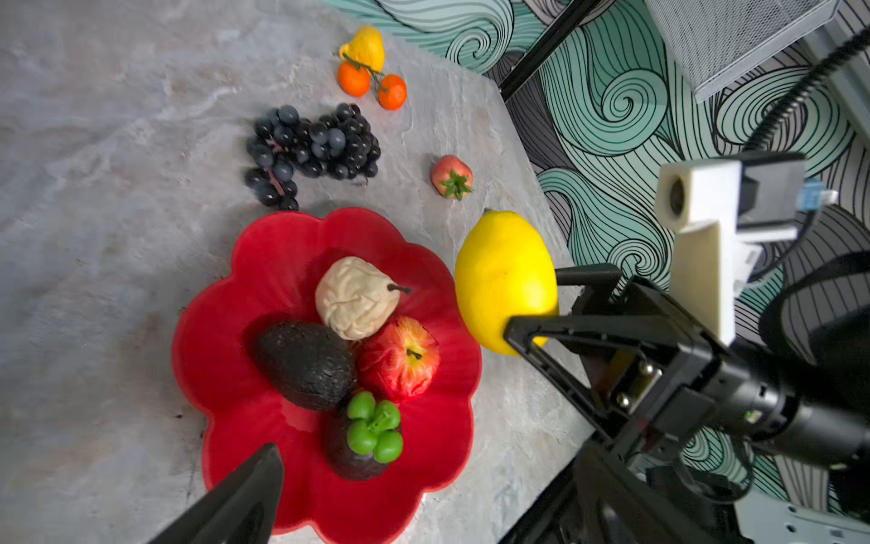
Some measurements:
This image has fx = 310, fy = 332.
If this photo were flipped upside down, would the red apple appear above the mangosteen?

no

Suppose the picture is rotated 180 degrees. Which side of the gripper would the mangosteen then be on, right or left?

right

